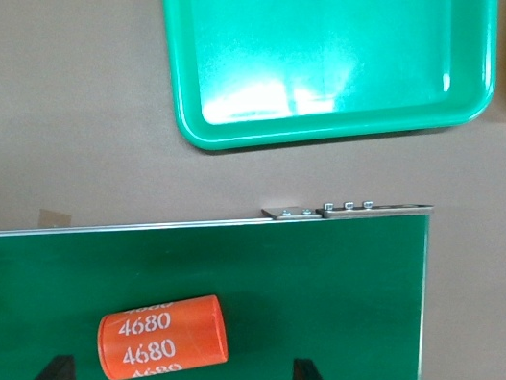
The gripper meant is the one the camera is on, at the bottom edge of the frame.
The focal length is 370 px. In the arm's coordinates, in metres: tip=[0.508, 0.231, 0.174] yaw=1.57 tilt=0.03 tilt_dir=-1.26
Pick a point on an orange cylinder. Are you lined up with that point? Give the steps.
Orange cylinder: pixel (167, 337)
Going straight down, the gripper lands at: (197, 310)
Error right in the picture ≈ -0.019 m
Error up in the picture ≈ -0.015 m
Picture right, in the arm's axes = (cos(yaw), sin(yaw)) = (cos(1.57), sin(1.57)) = (0.001, 1.000)
Picture up, in the arm's axes = (-sin(yaw), cos(yaw)) = (-1.000, 0.001)
Move = error right × picture right + error up × picture up = -0.019 × (0.001, 1.000) + (-0.015) × (-1.000, 0.001) = (0.015, -0.019) m
Target = tip + move = (0.508, 0.231) + (0.015, -0.019) = (0.523, 0.212) m
Length of the move = √(0.015² + (-0.019)²) = 0.024 m
Lined up (within 0.02 m)? 0.024 ≥ 0.02, so no
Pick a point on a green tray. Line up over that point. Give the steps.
Green tray: pixel (265, 72)
Going straight down, the gripper lands at: (197, 310)
Error right in the picture ≈ 0.054 m
Error up in the picture ≈ 0.174 m
Picture right, in the arm's axes = (cos(yaw), sin(yaw)) = (cos(1.57), sin(1.57)) = (0.001, 1.000)
Picture up, in the arm's axes = (-sin(yaw), cos(yaw)) = (-1.000, 0.001)
Move = error right × picture right + error up × picture up = 0.054 × (0.001, 1.000) + 0.174 × (-1.000, 0.001) = (-0.174, 0.054) m
Target = tip + move = (0.508, 0.231) + (-0.174, 0.054) = (0.334, 0.285) m
Length of the move = √((-0.174)² + 0.054²) = 0.182 m
Lined up before the move (within 0.02 m)? 0.182 ≥ 0.02, so no
